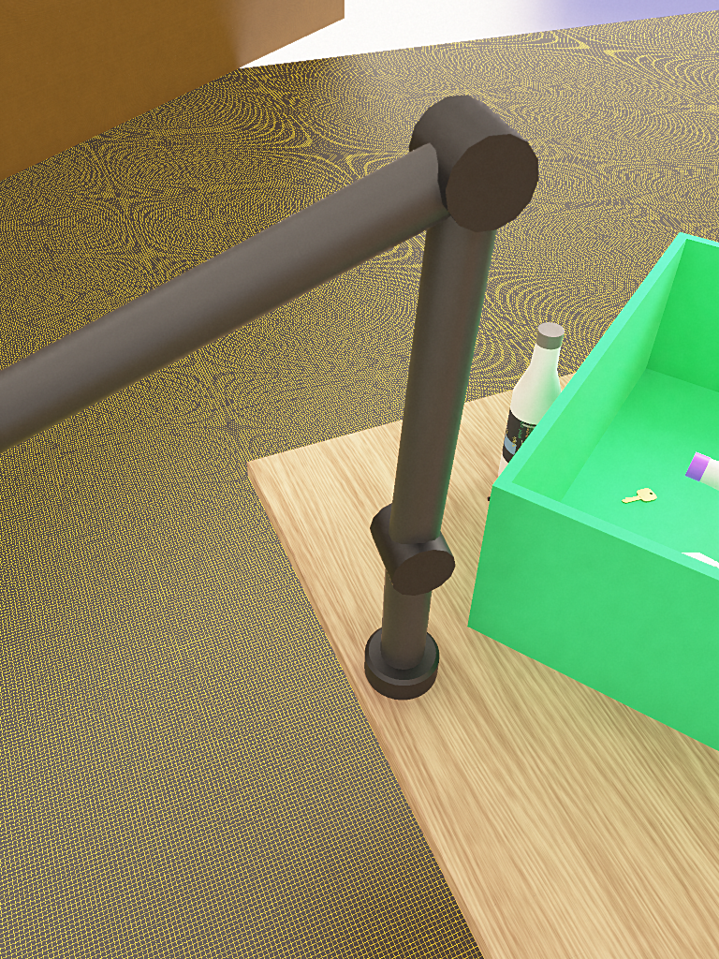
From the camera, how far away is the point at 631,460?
1122 millimetres

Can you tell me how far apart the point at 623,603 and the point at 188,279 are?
0.500 metres

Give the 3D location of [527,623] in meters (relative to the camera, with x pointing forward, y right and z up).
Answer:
(0.860, 0.176, -0.150)

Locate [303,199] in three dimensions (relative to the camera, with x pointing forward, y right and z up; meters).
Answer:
(3.592, -0.243, 1.223)

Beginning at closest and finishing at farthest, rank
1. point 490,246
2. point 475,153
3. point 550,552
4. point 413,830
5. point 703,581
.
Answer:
1. point 475,153
2. point 490,246
3. point 703,581
4. point 550,552
5. point 413,830

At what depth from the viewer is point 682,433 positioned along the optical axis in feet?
3.821

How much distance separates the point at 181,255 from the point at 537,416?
2538 mm

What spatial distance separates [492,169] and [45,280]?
292.9 centimetres

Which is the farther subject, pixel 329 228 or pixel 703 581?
pixel 703 581

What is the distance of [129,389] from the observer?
8.532ft

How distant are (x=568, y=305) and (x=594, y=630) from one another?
7.811 feet

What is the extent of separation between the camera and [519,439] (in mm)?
1023

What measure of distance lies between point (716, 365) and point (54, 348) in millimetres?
1006

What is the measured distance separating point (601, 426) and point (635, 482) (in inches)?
3.48

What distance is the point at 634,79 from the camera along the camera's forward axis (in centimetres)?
478.7

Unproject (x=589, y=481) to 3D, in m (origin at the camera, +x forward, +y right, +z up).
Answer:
(1.090, 0.304, -0.003)

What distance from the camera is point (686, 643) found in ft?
2.473

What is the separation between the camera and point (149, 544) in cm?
213.1

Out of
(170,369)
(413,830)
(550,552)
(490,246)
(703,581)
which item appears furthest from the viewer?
(170,369)

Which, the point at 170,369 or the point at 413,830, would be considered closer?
the point at 413,830

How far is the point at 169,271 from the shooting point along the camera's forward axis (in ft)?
10.269

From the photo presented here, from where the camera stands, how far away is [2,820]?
160.7 centimetres
